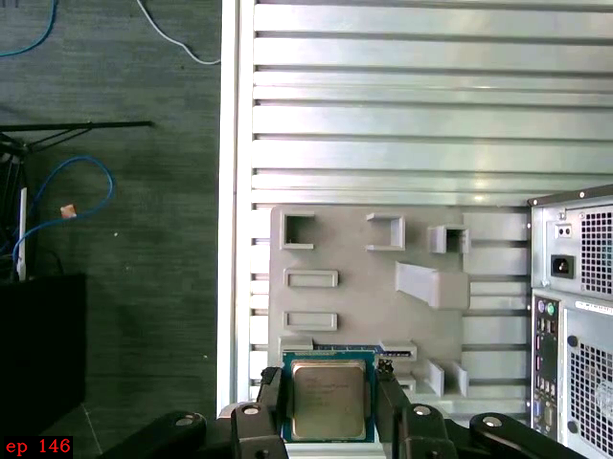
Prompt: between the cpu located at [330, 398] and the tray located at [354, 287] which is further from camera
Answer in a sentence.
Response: The tray, it's more distant.

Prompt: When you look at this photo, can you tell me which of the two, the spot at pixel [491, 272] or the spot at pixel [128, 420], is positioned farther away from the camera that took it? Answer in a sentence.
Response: The spot at pixel [128, 420] is further.

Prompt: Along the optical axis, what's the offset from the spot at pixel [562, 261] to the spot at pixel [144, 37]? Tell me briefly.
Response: Looks like 90 cm.

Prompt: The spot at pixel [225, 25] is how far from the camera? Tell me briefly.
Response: Close to 44 cm.

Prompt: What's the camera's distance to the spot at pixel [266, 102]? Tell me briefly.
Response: Maybe 44 cm.

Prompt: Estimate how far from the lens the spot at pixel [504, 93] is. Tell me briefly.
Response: Depth: 44 cm.

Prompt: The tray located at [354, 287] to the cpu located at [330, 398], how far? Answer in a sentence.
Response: I get 28 cm.

